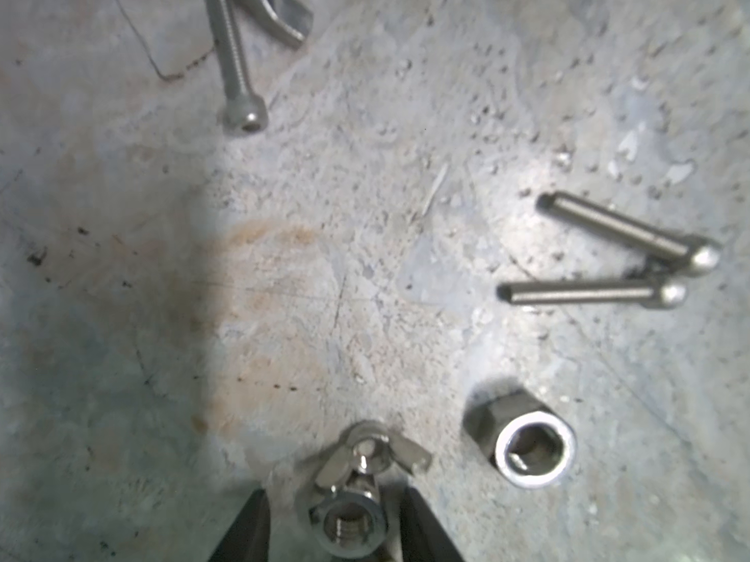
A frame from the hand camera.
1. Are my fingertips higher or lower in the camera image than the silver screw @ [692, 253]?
Lower
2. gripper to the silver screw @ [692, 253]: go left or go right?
Right
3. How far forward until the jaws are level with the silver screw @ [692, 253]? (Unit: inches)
0.5 in
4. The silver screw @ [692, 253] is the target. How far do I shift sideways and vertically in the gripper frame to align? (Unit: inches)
3.2 in right, 2.5 in up
